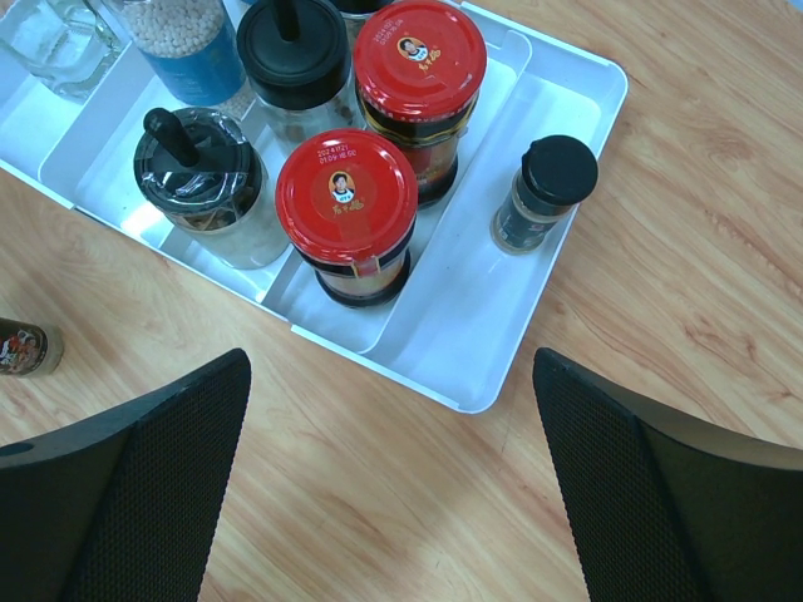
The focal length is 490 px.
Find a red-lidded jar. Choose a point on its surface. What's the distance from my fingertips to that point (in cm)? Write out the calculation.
Where the fingertips would meet: pixel (392, 365), depth ≈ 14.9 cm
Red-lidded jar: pixel (346, 193), depth ≈ 22.2 cm
Ahead = object depth - fingertip depth = 22.2 - 14.9 = 7.3 cm
Right of the fingertips ≈ -2.1 cm
Down from the fingertips ≈ -6.8 cm
Total distance = sqrt(ahead^2 + right^2 + down^2) = sqrt(7.3^2 + (-2.1)^2 + (-6.8)^2) = 10.2 cm
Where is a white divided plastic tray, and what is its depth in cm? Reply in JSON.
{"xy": [444, 339], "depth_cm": 34.8}
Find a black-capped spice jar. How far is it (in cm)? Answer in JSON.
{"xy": [556, 178], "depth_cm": 26.0}
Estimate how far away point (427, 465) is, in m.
0.333
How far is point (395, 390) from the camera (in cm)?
34.3
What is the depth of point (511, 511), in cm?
32.8
